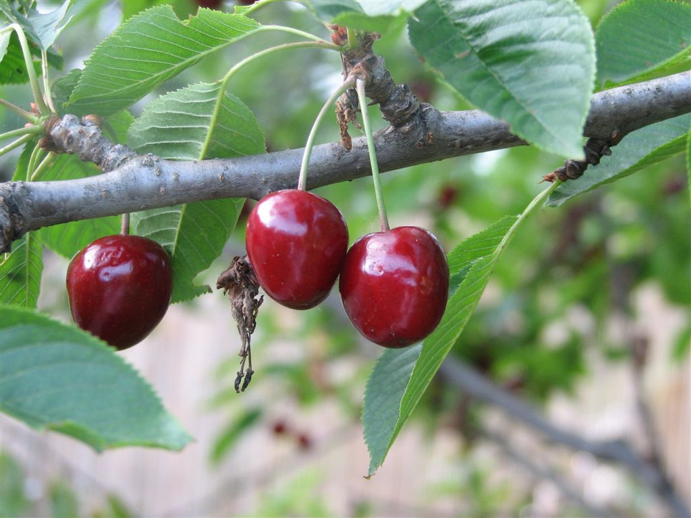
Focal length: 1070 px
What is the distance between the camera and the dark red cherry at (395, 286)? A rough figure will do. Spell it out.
Twenty-one centimetres.
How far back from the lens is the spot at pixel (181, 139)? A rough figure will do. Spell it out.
Twenty-five centimetres.
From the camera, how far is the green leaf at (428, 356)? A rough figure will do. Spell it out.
Twenty-four centimetres.
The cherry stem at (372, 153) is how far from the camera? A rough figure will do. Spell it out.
Twenty-two centimetres.
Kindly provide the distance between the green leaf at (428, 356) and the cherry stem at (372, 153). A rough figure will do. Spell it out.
Five centimetres.
